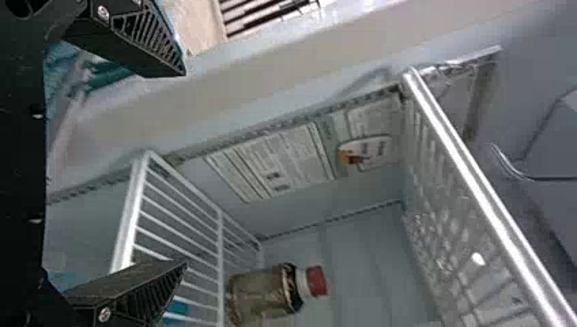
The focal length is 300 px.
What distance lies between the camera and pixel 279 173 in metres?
0.411

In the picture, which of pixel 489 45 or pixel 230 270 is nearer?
pixel 489 45

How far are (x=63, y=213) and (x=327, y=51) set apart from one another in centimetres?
41.3

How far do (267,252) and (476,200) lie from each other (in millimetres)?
445

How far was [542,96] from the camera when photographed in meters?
0.356

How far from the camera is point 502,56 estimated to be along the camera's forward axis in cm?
30.1

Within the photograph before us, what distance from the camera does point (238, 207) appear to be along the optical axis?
0.467 metres

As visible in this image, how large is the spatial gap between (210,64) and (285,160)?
0.156 metres

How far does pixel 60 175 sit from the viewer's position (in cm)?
34.5

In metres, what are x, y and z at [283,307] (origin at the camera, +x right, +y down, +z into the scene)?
(-0.011, 0.176, 0.357)

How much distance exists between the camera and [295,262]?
552mm

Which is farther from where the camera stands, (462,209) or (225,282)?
(225,282)

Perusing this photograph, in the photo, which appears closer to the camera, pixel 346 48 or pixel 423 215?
pixel 346 48

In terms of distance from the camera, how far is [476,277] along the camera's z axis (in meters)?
0.255

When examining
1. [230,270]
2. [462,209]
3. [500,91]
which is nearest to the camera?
[462,209]

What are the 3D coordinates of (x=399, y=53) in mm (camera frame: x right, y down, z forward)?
(101, -103, 281)

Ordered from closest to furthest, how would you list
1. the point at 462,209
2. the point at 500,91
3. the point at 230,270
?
the point at 462,209 < the point at 500,91 < the point at 230,270

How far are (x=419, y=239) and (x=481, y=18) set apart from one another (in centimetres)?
31.8

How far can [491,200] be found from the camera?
18.5 centimetres

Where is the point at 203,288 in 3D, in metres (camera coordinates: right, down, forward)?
(-0.111, 0.156, 0.364)

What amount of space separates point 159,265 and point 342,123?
0.830 ft

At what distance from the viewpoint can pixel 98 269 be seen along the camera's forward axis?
20.54 inches

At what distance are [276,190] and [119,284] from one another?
327mm
